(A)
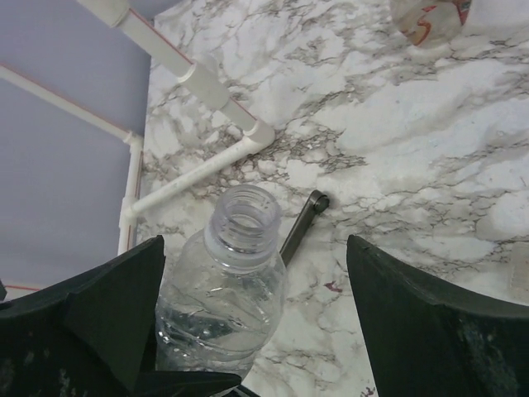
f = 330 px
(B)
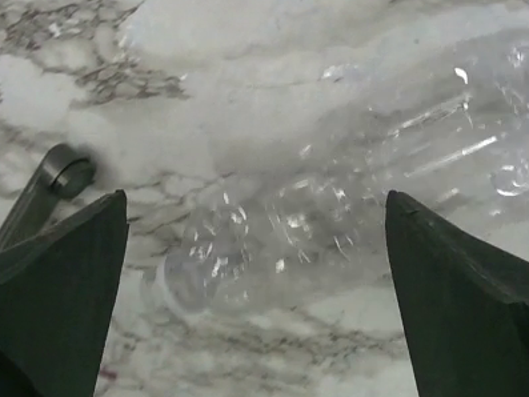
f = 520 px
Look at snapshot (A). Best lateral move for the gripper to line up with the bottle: right.
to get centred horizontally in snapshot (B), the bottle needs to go left.
